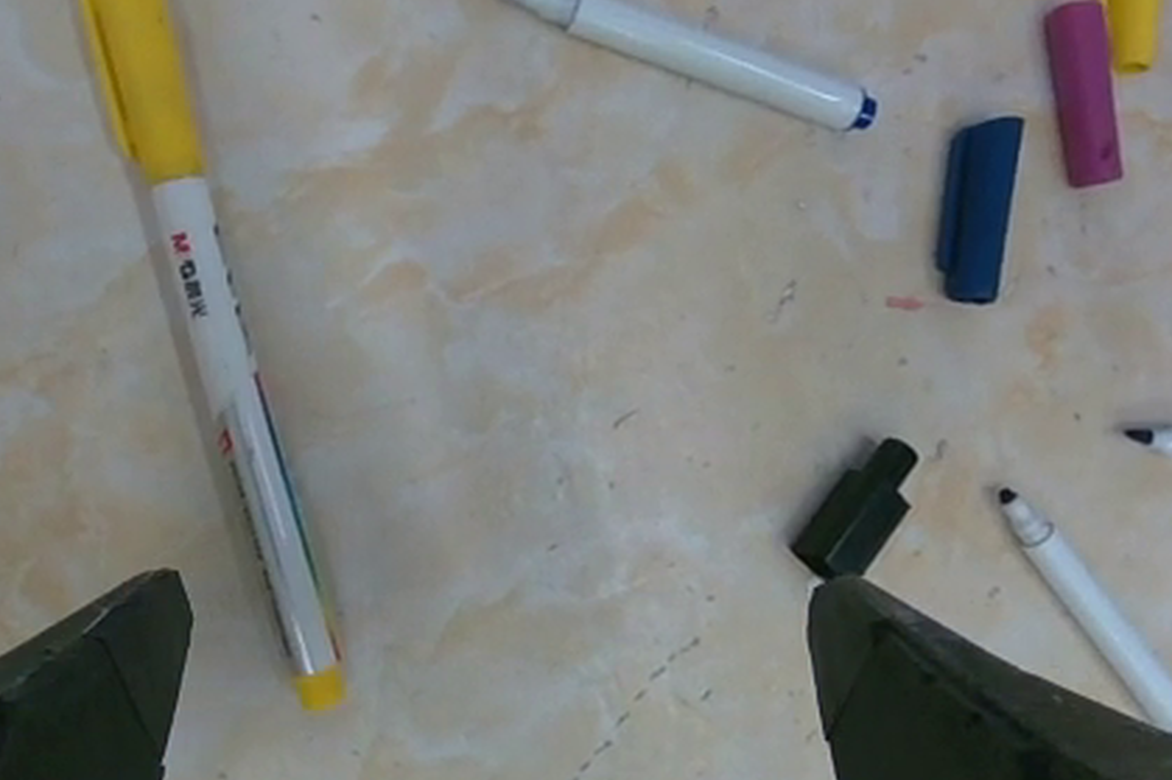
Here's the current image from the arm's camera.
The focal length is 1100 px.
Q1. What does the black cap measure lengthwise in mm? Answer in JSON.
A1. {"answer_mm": 35}

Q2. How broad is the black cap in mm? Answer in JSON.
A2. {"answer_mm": 16}

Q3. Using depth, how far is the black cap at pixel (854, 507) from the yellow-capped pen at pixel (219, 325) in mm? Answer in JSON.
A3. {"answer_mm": 137}

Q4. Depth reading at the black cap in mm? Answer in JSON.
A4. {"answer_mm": 235}

